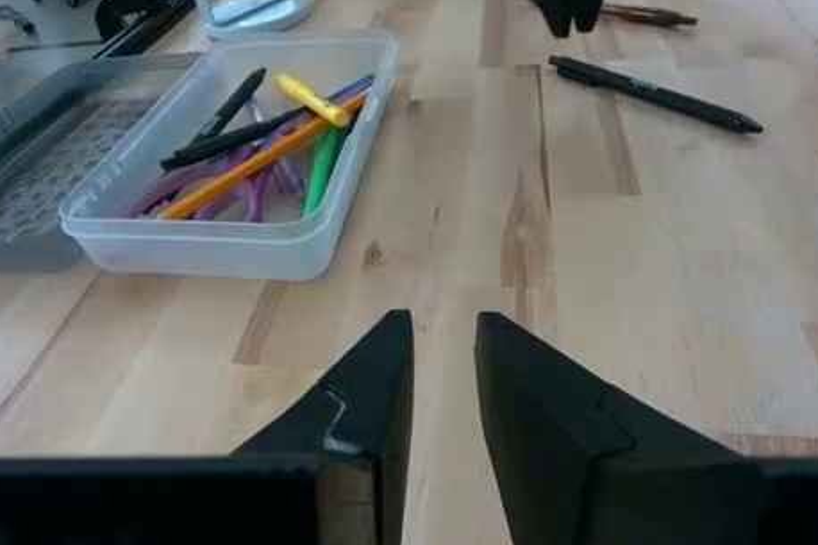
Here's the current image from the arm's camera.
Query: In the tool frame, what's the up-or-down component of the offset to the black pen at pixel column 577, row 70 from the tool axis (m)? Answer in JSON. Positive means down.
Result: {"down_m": -0.027}
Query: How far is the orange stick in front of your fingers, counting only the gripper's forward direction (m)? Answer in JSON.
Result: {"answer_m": 0.220}
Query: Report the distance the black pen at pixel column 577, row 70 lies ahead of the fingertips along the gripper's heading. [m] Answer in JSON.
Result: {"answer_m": 0.295}
